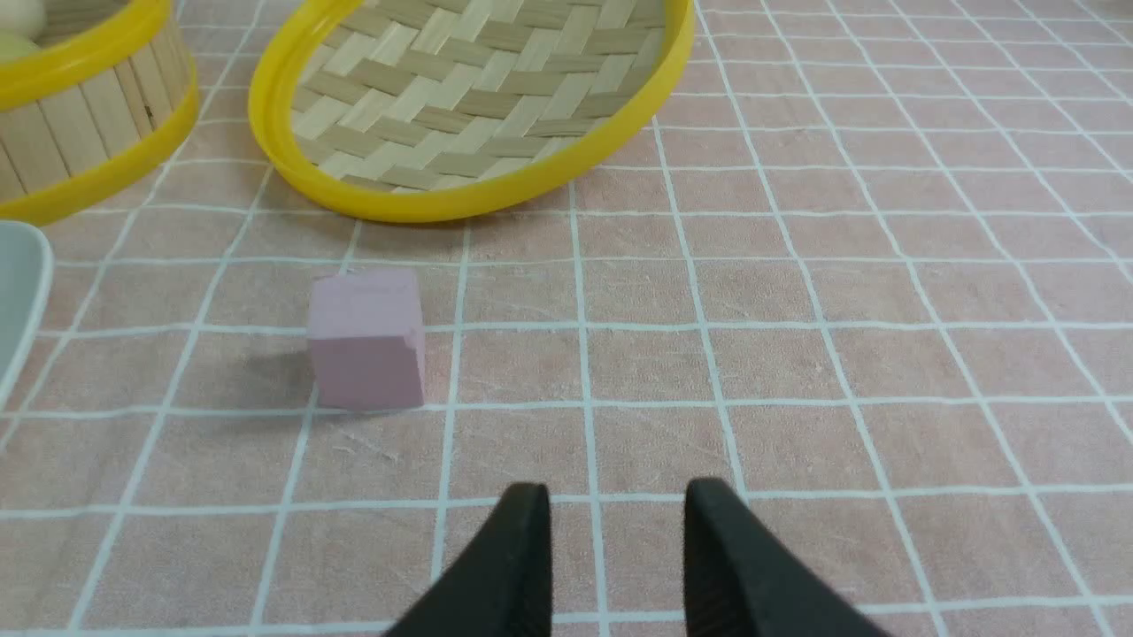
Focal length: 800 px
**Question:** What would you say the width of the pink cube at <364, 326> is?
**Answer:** It measures about 3.5 cm.

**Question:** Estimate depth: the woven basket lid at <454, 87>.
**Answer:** Looks like 41.0 cm.

